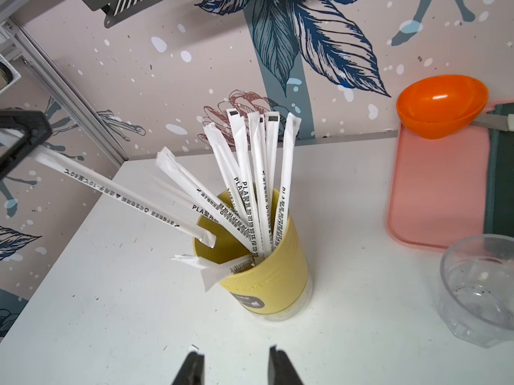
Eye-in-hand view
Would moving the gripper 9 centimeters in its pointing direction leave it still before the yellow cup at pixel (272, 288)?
Yes
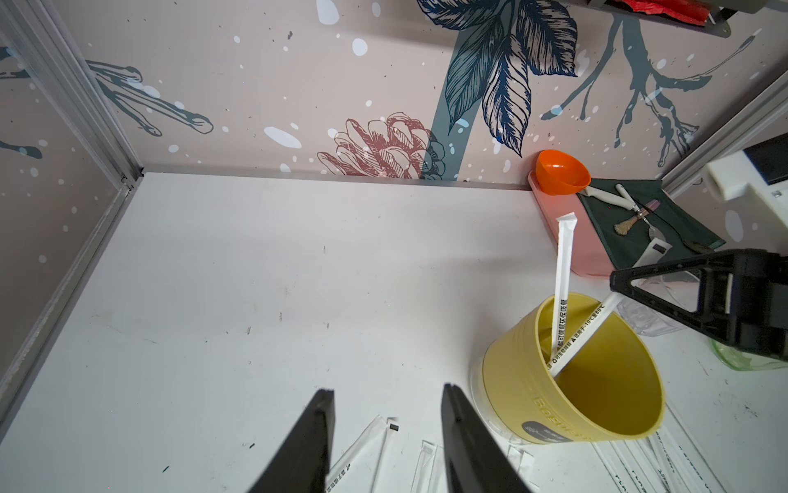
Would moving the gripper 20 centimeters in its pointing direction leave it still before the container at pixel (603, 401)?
No
